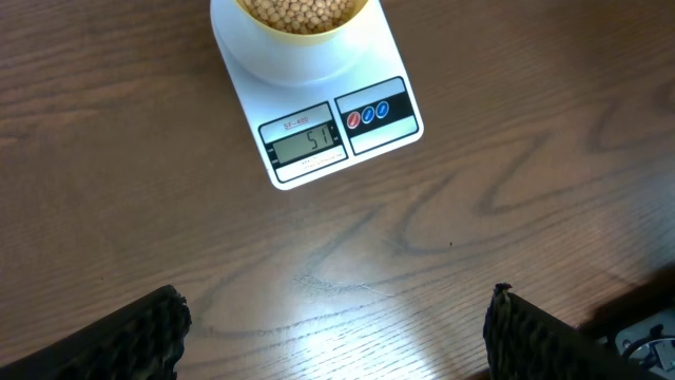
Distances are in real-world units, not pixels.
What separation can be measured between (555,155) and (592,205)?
0.067m

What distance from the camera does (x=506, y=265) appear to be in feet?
1.137

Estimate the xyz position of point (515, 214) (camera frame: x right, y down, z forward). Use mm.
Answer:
(179, 25, 349)

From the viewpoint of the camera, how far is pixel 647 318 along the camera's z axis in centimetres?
34.2

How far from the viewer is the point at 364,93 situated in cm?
31.3

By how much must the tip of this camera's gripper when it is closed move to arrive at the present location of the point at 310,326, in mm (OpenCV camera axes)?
(-27, 95, 229)

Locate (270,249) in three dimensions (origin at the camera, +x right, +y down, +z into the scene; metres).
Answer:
(-0.065, 0.056, 0.322)

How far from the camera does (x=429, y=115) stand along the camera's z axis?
341 mm

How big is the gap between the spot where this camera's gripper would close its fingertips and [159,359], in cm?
4.9

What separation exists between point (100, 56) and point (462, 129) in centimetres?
34.9

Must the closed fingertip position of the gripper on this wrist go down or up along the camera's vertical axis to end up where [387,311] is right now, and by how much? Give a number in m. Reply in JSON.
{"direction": "down", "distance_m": 0.084}

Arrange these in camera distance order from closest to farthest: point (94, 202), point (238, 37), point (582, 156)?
point (238, 37) → point (94, 202) → point (582, 156)

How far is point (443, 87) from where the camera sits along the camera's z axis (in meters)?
0.343

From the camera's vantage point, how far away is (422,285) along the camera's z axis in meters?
0.337

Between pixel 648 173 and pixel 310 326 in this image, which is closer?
pixel 310 326

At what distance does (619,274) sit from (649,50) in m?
0.245

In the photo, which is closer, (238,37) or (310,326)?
(238,37)

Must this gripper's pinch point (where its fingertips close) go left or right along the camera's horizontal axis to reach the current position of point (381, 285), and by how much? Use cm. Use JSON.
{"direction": "right", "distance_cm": 4.1}

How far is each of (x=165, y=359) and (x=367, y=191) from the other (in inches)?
10.07

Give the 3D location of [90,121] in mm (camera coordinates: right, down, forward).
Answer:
(-227, -62, 307)

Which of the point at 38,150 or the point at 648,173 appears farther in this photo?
the point at 648,173

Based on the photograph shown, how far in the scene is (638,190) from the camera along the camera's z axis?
364mm

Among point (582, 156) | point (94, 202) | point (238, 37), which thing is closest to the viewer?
point (238, 37)

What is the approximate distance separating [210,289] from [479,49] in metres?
0.354

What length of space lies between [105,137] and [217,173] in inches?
4.12

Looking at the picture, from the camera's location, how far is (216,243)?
31.7 centimetres

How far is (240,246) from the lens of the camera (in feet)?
1.047
